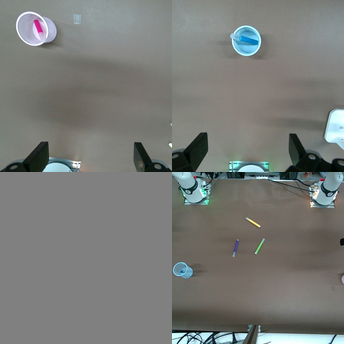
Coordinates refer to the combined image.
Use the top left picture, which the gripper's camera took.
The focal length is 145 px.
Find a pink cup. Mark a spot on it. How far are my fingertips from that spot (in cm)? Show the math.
Where the fingertips would meet: at (91, 145), depth ≈ 16.4 cm
Pink cup: at (51, 31), depth ≈ 46.0 cm
Forward = object depth - fingertip depth = 46.0 - 16.4 = 29.6 cm
Right of the fingertips ≈ -14.7 cm
Down from the fingertips ≈ -25.3 cm
Distance = √(forward² + right² + down²) = √(29.6² + (-14.7)² + (-25.3)²) = 41.6 cm
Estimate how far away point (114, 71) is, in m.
0.556
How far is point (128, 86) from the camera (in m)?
0.580
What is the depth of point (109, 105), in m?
0.612
